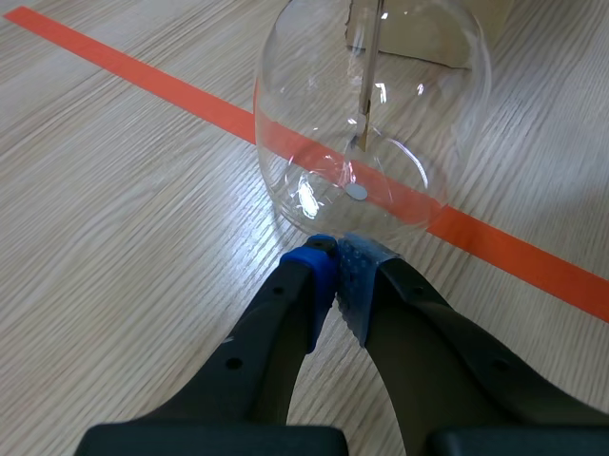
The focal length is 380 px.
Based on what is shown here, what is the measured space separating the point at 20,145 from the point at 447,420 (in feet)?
0.883

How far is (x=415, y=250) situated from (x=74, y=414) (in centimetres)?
15.9

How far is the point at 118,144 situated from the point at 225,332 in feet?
0.453

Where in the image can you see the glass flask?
(372, 114)

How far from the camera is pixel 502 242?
0.580 feet

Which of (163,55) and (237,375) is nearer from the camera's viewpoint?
(237,375)

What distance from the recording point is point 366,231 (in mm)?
210

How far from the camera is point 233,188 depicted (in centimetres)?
20.0

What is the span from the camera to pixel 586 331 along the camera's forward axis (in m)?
0.153

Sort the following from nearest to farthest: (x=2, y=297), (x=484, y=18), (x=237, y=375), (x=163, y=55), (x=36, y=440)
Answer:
(x=237, y=375), (x=36, y=440), (x=2, y=297), (x=484, y=18), (x=163, y=55)

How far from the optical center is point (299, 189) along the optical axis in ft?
0.705

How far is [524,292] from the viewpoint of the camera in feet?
0.535

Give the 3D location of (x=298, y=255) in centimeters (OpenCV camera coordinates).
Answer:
(-0.3, 0.7, 13.2)

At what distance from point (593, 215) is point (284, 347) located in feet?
0.571

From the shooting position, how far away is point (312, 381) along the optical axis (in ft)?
0.487

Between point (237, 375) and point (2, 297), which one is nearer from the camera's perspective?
point (237, 375)

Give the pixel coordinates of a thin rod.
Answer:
(366, 85)

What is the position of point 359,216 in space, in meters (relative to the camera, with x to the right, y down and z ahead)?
(0.029, -0.011, 0.213)

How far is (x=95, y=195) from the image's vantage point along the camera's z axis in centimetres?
20.3
